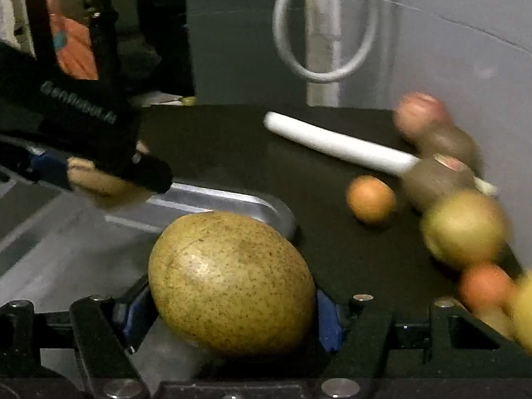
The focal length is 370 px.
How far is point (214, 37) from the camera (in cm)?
105.3
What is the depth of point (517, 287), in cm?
16.3
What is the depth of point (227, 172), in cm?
35.1
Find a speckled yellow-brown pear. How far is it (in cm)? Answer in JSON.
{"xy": [231, 280], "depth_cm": 10.7}
